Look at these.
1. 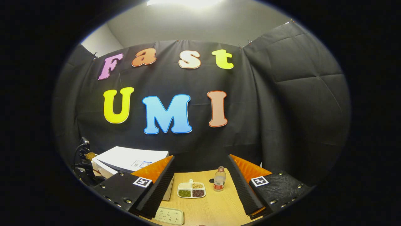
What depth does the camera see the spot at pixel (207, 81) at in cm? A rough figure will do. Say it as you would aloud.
Seventy-four centimetres

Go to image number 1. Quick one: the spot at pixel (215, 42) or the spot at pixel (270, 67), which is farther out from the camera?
The spot at pixel (215, 42)

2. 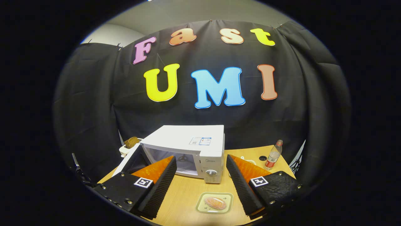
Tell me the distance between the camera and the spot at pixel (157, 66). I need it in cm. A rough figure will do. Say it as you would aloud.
Sixty-five centimetres

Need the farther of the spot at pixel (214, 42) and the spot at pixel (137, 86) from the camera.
The spot at pixel (137, 86)

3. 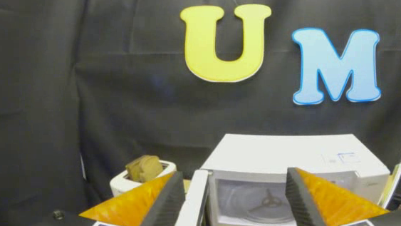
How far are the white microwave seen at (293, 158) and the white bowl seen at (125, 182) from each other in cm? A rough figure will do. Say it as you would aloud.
Forty-five centimetres

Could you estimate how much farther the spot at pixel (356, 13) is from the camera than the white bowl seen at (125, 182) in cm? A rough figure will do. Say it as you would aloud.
Nine centimetres

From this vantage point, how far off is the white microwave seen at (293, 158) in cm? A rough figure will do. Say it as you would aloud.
Fifty-three centimetres

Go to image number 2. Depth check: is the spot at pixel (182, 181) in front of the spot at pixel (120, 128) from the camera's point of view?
Yes

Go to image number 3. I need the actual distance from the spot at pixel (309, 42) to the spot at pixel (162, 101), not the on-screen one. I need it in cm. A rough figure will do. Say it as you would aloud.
Sixty-three centimetres

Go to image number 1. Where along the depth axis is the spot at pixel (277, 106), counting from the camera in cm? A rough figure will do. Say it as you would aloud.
Fifty-four centimetres

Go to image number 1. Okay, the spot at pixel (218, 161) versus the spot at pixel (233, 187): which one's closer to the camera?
The spot at pixel (233, 187)

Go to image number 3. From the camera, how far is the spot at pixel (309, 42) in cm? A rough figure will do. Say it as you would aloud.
Seventy-six centimetres

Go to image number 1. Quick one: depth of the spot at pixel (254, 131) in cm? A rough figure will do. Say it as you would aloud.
Seventy-one centimetres

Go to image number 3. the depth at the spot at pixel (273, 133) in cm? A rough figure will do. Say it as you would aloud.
Eighty-six centimetres

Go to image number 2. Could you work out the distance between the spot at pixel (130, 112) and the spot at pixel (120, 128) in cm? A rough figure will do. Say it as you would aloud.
Twenty-two centimetres

